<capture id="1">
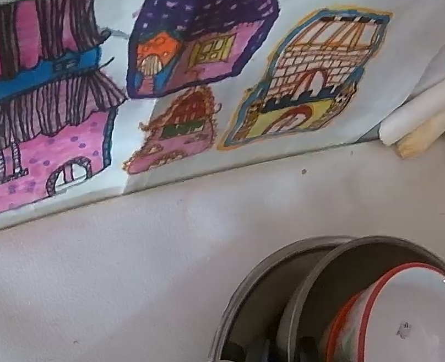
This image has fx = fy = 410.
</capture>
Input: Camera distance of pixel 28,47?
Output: 11.9 centimetres
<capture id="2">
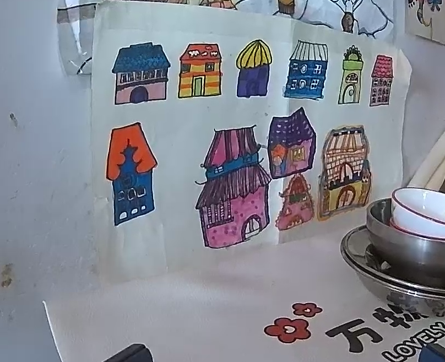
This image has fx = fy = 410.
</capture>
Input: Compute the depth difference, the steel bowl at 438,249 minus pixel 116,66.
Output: -4.9 centimetres
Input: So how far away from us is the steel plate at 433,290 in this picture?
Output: 24.6 centimetres
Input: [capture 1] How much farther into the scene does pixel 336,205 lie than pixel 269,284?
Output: 8.6 centimetres
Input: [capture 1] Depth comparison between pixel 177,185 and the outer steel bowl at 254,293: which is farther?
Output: pixel 177,185
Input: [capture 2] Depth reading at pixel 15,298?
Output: 30.7 centimetres
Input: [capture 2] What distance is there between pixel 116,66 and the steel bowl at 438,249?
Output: 28.5 centimetres
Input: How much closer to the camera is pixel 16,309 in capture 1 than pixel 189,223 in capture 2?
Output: 21.0 centimetres
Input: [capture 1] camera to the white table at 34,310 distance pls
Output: 17.1 centimetres
